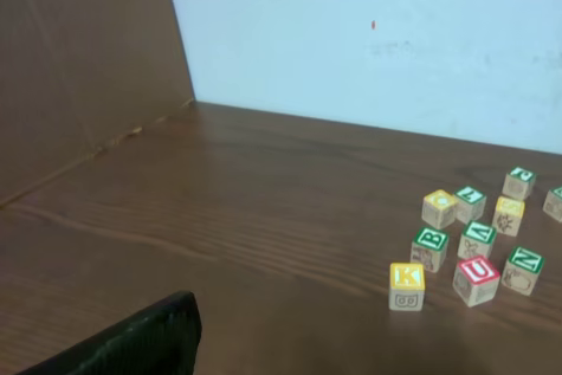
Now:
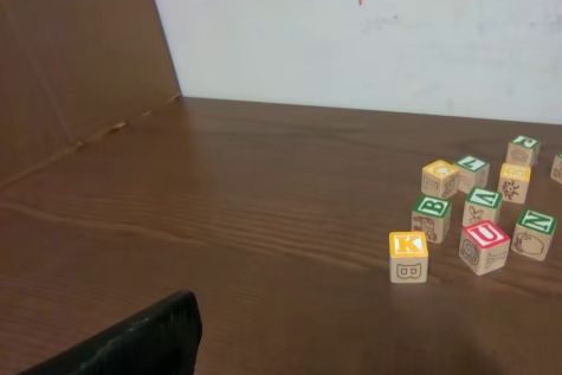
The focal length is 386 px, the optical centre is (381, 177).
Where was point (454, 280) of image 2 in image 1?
[447, 310]
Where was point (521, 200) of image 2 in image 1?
[513, 233]
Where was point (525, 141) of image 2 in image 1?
[522, 173]
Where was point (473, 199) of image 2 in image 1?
[469, 233]
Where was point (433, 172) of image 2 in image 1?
[433, 202]
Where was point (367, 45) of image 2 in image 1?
[377, 67]
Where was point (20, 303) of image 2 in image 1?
[53, 310]
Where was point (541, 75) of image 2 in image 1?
[541, 106]
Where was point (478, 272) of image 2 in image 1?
[469, 304]
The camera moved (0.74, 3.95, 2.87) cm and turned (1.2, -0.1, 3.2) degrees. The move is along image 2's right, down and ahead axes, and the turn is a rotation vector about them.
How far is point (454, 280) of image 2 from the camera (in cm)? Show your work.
In image 1: (447, 310)
Lens distortion: small
Corrected for the turn = (447, 310) rotated by (-1.2, 0.1, -3.2) degrees = (456, 315)
Disparity in y = 315 - 280 = 35 px
Pixels from centre = 315 - 177 = 138 px
Depth = (focal length × move down - pixels from centre × move ahead) / disparity = (386 × 3.95 - 138 × 2.87) / 35 = (1524.7 - 396.06) / 35 = 1128.64 / 35 = 32.2 cm
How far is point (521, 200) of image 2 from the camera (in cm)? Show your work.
In image 1: (513, 233)
Lens distortion: small
Corrected for the turn = (513, 233) rotated by (-1.2, 0.1, -3.2) degrees = (517, 234)
Disparity in y = 234 - 200 = 34 px
Pixels from centre = 234 - 177 = 57 px
Depth = (focal length × move down - pixels from centre × move ahead) / disparity = (386 × 3.95 - 57 × 2.87) / 34 = (1524.7 - 163.59) / 34 = 1361.11 / 34 = 40.0 cm
